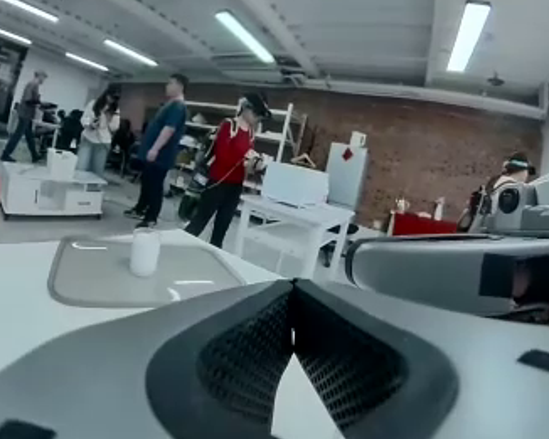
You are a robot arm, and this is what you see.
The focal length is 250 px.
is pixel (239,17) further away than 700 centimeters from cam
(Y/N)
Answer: N
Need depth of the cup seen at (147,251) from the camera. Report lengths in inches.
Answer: 18.9
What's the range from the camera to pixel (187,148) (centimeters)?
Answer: 500.1
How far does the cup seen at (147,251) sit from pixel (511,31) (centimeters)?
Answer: 346.2
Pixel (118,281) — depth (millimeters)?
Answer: 447
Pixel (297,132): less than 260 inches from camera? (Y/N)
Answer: Y
